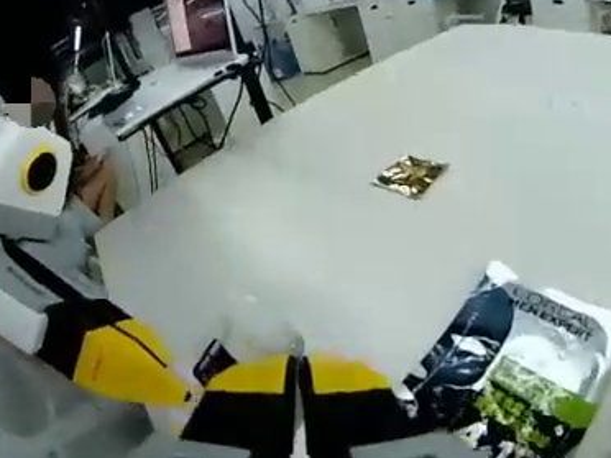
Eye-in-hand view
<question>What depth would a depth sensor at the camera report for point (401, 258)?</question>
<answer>around 26.7 cm</answer>
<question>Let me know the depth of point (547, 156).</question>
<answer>around 29.5 cm</answer>
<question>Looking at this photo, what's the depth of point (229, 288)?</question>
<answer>around 30.3 cm</answer>
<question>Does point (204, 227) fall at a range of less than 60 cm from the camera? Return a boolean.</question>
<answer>true</answer>
